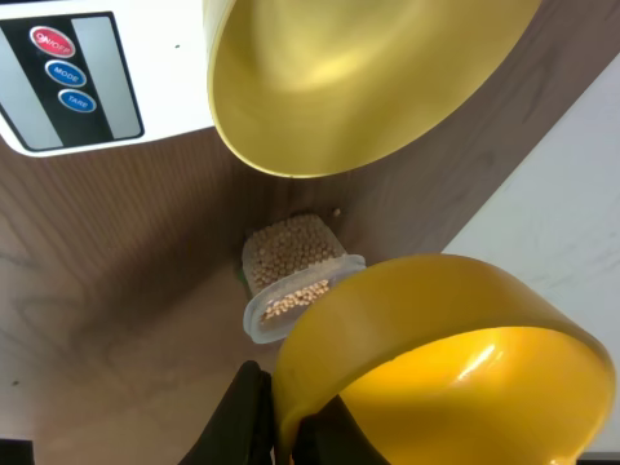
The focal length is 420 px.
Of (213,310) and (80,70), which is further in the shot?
(213,310)

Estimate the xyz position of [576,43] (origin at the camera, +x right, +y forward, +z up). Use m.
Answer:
(0.214, 0.353, 0.153)

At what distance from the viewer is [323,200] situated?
406 millimetres

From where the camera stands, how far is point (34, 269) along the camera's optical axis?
298mm

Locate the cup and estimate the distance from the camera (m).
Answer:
(455, 376), 0.110 m

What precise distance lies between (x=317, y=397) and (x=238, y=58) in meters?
0.14

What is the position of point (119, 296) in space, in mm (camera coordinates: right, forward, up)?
(-187, 397, -63)

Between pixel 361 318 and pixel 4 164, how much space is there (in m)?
0.22

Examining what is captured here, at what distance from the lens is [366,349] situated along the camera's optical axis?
7.0cm

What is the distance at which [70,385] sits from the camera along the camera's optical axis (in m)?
0.57

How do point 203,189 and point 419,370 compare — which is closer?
point 419,370

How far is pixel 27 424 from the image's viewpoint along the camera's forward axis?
0.66m

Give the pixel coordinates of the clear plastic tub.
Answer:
(274,310)

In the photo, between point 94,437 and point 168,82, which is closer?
point 168,82

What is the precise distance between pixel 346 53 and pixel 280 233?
21.2 centimetres

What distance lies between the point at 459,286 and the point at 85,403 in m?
0.80

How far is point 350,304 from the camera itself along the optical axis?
8.0cm

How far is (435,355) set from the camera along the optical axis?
107 mm

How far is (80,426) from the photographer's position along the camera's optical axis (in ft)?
2.70
